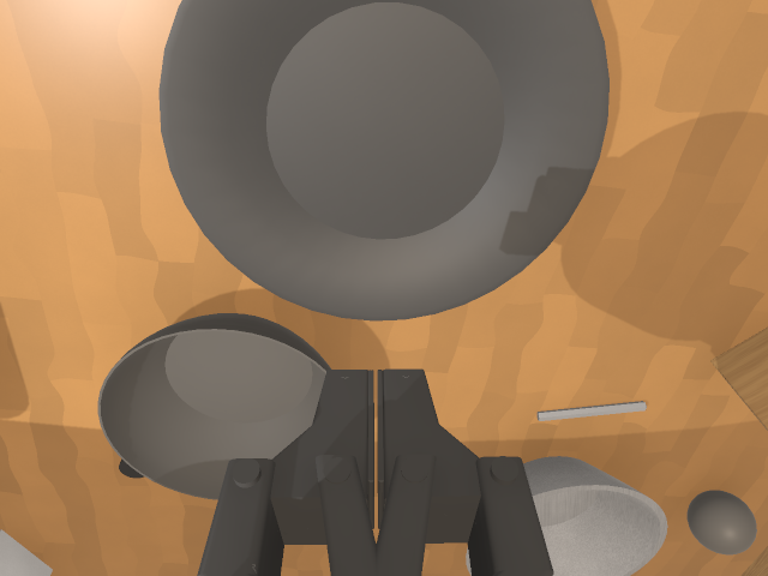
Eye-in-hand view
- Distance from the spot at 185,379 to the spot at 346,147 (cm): 15cm
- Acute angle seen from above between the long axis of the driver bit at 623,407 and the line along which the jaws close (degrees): 5 deg
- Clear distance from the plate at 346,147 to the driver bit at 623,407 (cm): 11cm
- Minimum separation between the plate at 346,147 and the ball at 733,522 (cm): 24cm
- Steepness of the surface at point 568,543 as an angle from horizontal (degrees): 57 deg
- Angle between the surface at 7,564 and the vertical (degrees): 0 deg
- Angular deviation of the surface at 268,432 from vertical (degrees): 36 deg
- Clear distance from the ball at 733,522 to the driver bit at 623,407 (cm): 10cm
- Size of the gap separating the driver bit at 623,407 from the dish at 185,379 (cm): 12cm
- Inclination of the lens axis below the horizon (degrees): 56 deg
